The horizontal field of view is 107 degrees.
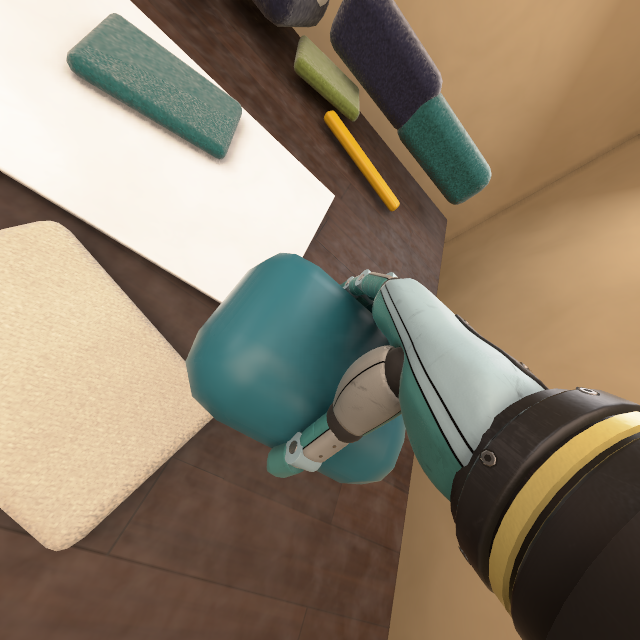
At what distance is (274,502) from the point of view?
47.0cm

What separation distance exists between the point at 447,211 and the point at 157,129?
2.06m

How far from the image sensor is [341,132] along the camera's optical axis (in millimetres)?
923

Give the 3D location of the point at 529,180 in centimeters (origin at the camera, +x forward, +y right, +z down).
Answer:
(160.9, 143.4, -95.5)

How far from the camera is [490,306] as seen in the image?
136.2cm

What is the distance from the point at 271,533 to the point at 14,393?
1.505 ft

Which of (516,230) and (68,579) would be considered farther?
(516,230)

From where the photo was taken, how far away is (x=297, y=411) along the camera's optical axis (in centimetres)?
13.4

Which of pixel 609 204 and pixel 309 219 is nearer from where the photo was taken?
pixel 309 219

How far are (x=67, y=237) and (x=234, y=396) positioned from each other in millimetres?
466

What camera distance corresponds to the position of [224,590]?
391 mm

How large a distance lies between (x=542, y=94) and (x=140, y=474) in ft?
7.62

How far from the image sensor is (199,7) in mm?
762

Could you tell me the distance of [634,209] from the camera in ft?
3.54

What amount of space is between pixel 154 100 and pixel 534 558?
799mm

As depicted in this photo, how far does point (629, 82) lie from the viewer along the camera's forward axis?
3.881 feet

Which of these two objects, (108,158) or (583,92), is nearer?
(108,158)

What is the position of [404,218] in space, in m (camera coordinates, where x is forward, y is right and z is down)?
(1.134, 0.408, -0.490)

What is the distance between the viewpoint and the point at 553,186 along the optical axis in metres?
1.54

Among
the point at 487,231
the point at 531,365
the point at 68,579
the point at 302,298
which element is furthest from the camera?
the point at 487,231

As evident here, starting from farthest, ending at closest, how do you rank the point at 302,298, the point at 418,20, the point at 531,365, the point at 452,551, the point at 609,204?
1. the point at 418,20
2. the point at 609,204
3. the point at 531,365
4. the point at 452,551
5. the point at 302,298

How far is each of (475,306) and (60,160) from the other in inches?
69.38

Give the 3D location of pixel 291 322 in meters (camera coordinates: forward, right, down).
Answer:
(0.144, -0.017, 0.002)
